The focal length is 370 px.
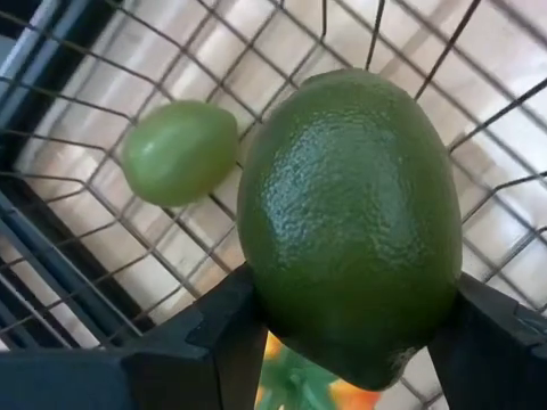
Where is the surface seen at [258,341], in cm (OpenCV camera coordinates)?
(-0.4, 3.4, 9.2)

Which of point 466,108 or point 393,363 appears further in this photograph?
point 466,108

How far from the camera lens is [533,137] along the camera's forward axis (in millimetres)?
162

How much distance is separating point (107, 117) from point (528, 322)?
0.233 m

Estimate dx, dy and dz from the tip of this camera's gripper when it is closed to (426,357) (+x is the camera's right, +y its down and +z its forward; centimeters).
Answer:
(5.9, 6.0, 7.8)

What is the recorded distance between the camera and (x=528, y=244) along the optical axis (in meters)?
0.166

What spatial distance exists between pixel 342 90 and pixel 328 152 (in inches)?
0.63

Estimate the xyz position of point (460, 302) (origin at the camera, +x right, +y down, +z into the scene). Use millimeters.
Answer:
(41, 21, 76)

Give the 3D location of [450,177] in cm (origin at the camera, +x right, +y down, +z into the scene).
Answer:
(4.0, -0.6, 8.0)

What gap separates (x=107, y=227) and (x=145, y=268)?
0.035m

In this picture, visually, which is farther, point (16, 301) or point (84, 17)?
point (16, 301)

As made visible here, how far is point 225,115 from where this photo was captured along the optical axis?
0.182 meters

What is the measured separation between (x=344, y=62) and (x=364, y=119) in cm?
12.4

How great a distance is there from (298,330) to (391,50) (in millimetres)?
151

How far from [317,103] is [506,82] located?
0.136m

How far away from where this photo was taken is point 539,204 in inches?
6.44

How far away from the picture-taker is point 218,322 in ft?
0.226

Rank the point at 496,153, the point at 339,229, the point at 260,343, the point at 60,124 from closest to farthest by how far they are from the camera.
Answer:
the point at 339,229, the point at 260,343, the point at 496,153, the point at 60,124

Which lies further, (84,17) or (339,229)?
(84,17)

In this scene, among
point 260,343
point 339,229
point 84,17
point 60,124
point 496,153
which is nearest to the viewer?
point 339,229

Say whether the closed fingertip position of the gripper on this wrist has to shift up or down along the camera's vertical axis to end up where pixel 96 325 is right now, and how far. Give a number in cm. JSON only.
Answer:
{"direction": "down", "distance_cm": 5.0}

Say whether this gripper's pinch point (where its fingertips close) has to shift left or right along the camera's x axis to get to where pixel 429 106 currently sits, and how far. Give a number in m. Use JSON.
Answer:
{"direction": "right", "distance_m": 0.055}

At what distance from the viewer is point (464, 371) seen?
0.075m

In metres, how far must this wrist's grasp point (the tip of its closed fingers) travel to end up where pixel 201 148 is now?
0.095

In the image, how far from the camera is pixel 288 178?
78 millimetres

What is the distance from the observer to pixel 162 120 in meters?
0.172

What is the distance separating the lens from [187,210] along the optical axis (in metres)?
0.220
